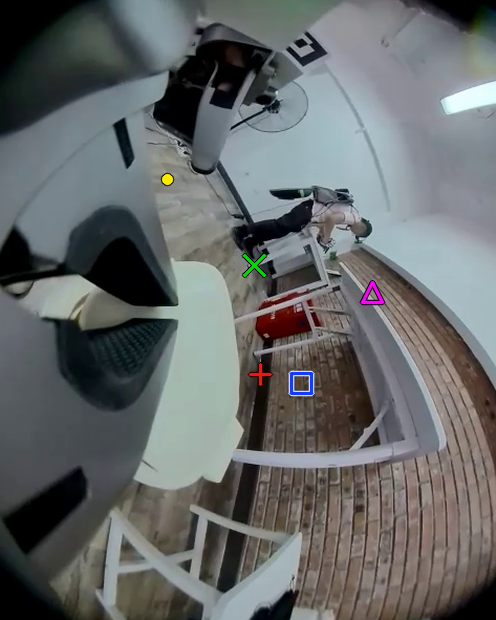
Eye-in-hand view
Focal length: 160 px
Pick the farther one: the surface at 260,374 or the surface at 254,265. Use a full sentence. Of the surface at 260,374 and the surface at 254,265, the more remote from the camera is the surface at 254,265.
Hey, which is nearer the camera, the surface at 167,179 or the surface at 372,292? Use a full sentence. Of the surface at 167,179 and the surface at 372,292, the shallower in depth is the surface at 167,179.
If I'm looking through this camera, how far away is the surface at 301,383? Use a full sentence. The surface at 301,383 is at a depth of 0.94 m.
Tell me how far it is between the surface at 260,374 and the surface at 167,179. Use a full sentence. Measured point to point, the surface at 260,374 and the surface at 167,179 are 1.58 m apart.
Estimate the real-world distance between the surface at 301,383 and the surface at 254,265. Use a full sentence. A string stretched from the surface at 301,383 to the surface at 254,265 would measure 1.23 m.
